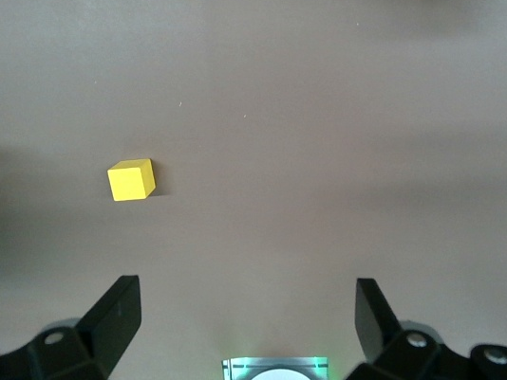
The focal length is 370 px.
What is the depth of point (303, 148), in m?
0.572
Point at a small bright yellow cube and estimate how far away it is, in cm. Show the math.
Pixel: (131, 176)
Endpoints: (110, 184), (153, 176)
Size in pixels = sqrt((153 - 110)^2 + (184 - 176)^2) = 44 px
Actual size ≈ 6.2 cm
Distance = focal length * actual size / size in pixels = 370 * 6.2 / 44 = 52.1 cm
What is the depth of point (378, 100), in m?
0.550
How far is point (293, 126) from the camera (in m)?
0.563
